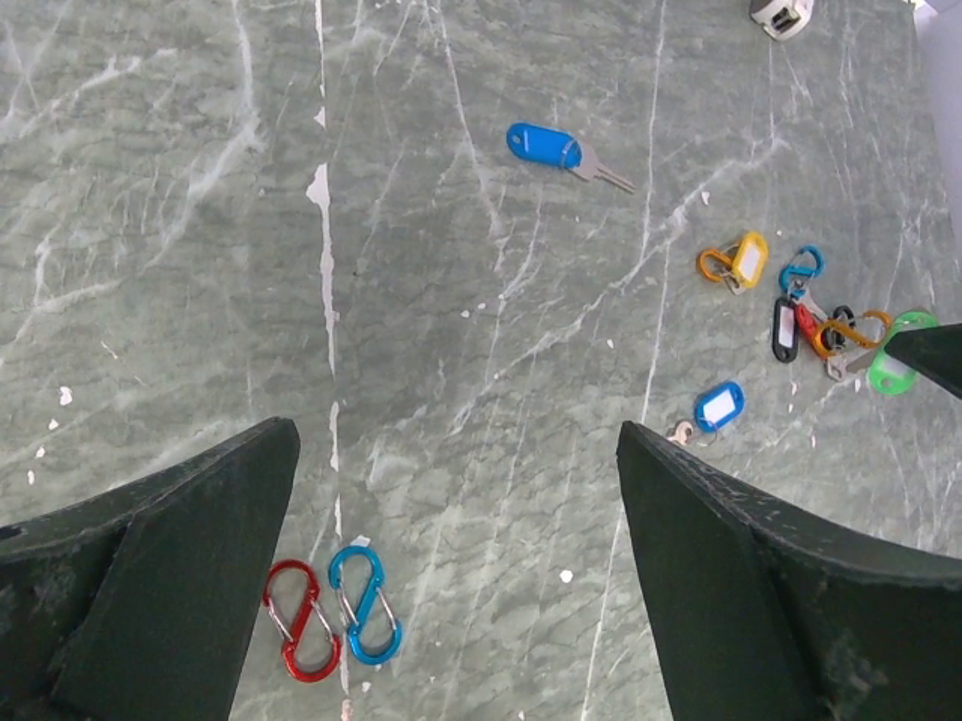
Question: What advance is still needed to bring the fingertips level with the green tag seen at x=898, y=365?
Answer: 13.0 cm along the approach axis.

Question: what's the side-to-side gap from the fingers to the green tag seen at x=898, y=365
Answer: That's 23.1 cm right.

